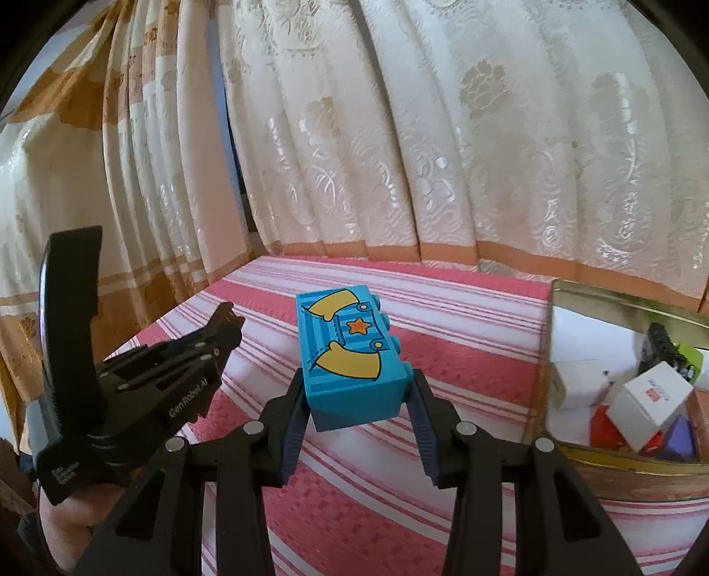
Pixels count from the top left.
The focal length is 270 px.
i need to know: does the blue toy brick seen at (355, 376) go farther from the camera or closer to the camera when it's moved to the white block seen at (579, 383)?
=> farther
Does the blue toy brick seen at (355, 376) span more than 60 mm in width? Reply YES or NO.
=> NO
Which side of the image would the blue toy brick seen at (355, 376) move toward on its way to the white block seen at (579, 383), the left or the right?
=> right
